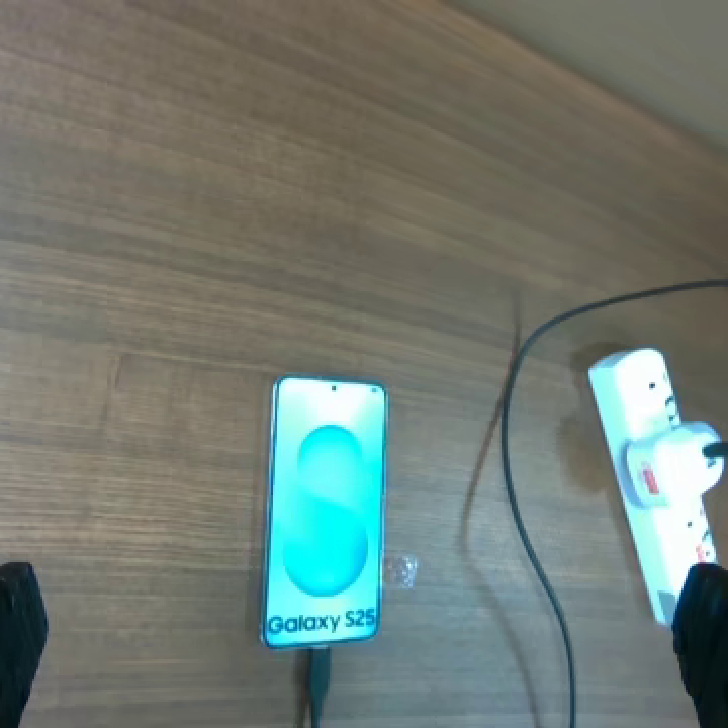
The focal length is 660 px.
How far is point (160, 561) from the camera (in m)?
0.330
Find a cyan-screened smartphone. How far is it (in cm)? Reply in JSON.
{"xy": [322, 585], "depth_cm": 36.0}
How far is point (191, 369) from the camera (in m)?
0.347
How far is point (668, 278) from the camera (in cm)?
53.9
